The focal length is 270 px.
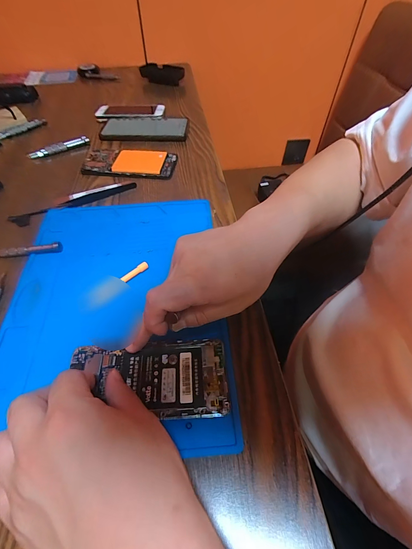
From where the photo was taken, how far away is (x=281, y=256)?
0.262m

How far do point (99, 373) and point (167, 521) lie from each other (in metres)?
0.138

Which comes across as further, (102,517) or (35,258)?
(35,258)

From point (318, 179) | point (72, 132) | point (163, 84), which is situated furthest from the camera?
point (163, 84)

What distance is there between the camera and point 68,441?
131mm

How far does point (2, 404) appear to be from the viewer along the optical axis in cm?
22.0

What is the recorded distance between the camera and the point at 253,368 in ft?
0.807

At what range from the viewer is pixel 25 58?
33.48 inches

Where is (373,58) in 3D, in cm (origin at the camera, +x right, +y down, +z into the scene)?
(42.2, -53.5, 76.1)

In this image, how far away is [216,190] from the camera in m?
0.421

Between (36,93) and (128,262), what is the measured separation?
0.638 metres

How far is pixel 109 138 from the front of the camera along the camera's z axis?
20.90 inches

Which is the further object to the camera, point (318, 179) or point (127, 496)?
point (318, 179)

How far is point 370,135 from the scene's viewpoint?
13.16 inches

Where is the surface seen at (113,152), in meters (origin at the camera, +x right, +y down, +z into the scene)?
(-0.161, -0.204, 0.490)

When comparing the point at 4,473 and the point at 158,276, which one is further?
the point at 158,276

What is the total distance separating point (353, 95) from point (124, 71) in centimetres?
63.6

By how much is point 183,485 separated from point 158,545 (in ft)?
0.094

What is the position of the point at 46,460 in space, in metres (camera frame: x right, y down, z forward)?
(-0.083, 0.098, 0.128)

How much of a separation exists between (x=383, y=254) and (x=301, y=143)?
2.860ft

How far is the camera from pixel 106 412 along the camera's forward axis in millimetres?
150

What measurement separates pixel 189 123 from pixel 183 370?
505mm

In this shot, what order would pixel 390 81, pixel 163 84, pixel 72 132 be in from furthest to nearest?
pixel 390 81
pixel 163 84
pixel 72 132
